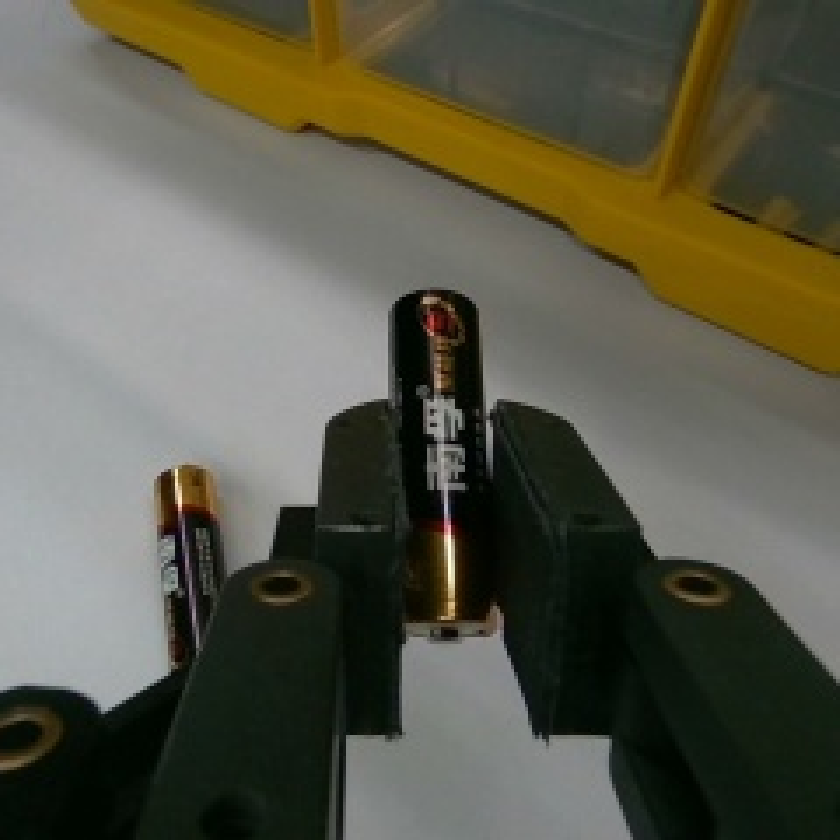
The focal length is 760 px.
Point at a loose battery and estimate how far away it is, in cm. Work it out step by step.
Position in the image: (187, 561)
Edge pixels: (164, 568), (223, 561)
Size in the image = sqrt((223 - 164)^2 + (568 - 561)^2) = 59 px
Actual size ≈ 1.2 cm
Depth = focal length * actual size / size in the image = 760 * 1.2 / 59 = 15.5 cm
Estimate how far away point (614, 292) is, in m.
0.22
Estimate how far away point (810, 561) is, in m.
0.17
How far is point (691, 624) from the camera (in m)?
0.06
